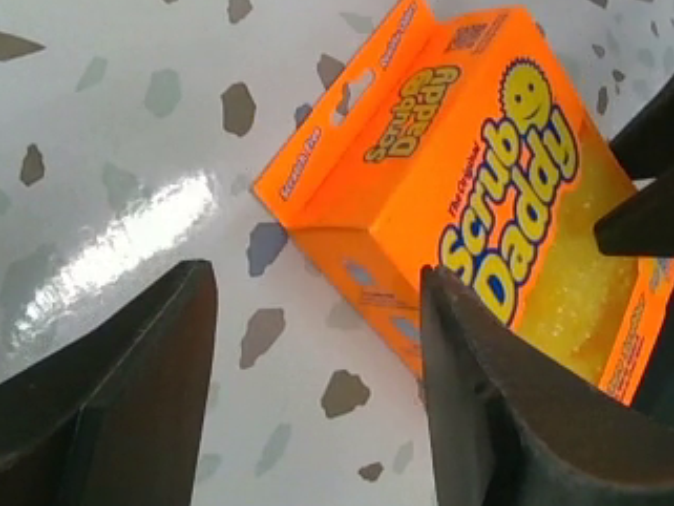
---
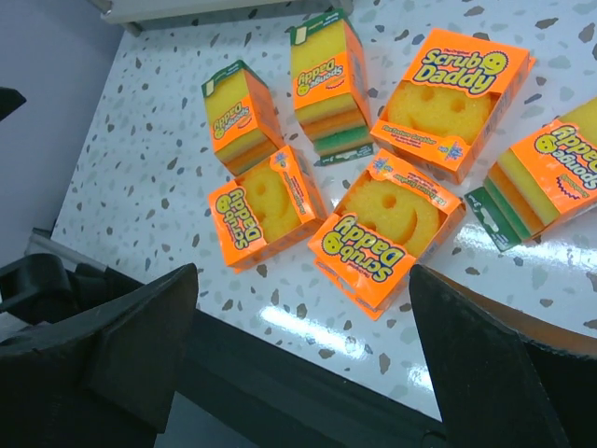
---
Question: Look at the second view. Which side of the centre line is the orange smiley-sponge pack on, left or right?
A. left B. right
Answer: B

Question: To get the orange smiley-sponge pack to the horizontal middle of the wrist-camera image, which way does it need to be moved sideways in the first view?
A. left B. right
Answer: A

